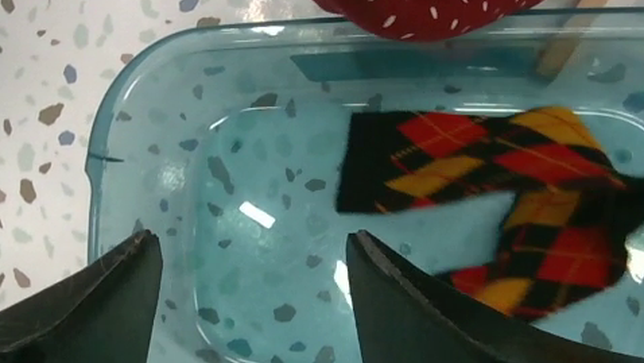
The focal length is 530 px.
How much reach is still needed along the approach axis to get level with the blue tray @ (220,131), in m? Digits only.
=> 0.187
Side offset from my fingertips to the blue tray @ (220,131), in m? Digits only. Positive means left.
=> 0.025
